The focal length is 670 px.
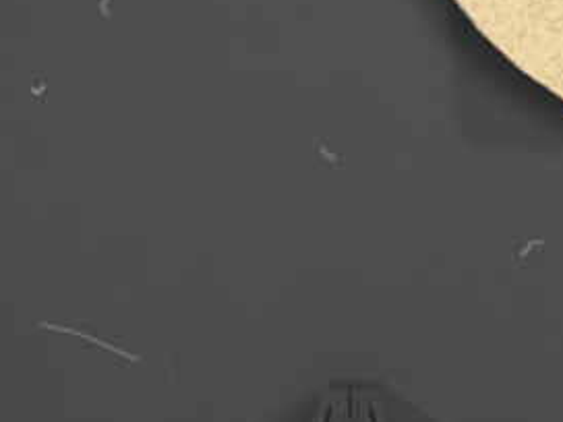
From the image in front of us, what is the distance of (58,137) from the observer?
4.56 inches

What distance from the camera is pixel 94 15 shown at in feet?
0.353

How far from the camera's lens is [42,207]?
12.1 cm

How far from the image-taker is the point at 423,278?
0.118 meters

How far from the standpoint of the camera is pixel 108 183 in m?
0.118
